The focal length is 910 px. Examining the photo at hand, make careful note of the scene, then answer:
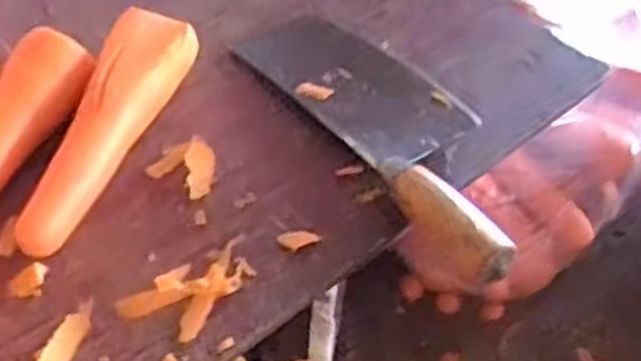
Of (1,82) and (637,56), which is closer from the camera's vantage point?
(1,82)

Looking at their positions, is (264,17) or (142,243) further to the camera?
(264,17)

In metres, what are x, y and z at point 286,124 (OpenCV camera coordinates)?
(-0.023, -0.036, 0.604)

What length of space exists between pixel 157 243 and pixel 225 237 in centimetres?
4.0

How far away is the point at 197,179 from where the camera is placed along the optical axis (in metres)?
0.569

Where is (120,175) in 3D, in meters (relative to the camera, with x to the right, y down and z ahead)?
(-0.124, -0.003, 0.569)

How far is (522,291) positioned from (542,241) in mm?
54

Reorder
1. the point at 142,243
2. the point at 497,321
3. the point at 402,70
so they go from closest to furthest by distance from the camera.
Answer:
the point at 142,243 → the point at 402,70 → the point at 497,321

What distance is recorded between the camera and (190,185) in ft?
1.859

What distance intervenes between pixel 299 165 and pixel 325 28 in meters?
0.137

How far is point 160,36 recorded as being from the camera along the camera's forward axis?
0.593 m

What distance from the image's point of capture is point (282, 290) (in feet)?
1.697

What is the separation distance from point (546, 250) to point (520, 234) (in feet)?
0.095

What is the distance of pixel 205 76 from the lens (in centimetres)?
63.1

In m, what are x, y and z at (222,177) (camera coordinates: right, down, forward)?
(-0.061, -0.001, 0.572)

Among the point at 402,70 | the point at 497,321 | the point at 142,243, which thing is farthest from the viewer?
the point at 497,321

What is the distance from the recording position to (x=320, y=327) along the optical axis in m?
0.606

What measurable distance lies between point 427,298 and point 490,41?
31.2cm

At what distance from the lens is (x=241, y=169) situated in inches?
22.73

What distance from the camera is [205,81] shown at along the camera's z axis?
0.629m

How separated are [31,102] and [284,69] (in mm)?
173

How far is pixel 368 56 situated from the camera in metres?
0.645

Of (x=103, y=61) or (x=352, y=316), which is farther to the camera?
(x=352, y=316)
